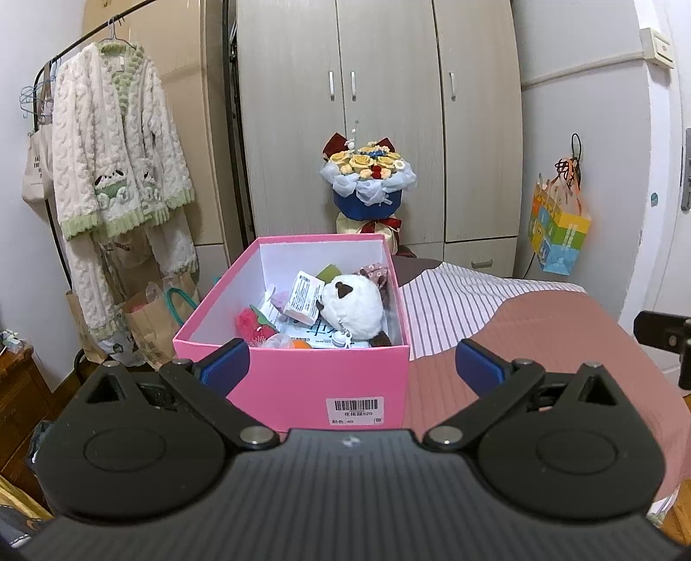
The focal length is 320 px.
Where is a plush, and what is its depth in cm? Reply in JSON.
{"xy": [351, 304], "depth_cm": 37.9}
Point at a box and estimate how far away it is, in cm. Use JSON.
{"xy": [291, 388], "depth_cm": 25.4}
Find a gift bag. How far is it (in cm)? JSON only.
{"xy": [560, 217], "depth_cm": 75.1}
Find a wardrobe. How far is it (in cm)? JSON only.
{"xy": [426, 74], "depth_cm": 96.1}
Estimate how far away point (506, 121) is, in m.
1.034
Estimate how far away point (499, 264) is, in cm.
126.9
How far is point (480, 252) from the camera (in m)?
1.239
